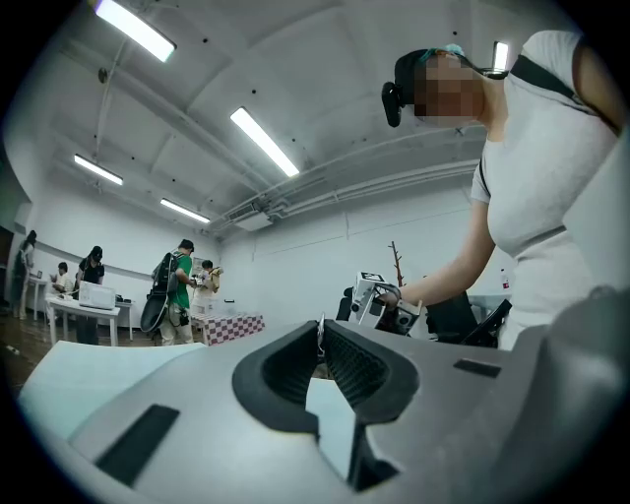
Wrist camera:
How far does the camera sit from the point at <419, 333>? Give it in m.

1.969 meters.

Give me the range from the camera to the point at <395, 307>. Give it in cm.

26.3 centimeters.

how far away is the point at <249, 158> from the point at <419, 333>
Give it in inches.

172.8 inches.

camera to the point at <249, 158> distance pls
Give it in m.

2.507 meters.

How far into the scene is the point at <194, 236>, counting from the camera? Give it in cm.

371.8 centimeters.

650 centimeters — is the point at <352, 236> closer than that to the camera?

Yes.

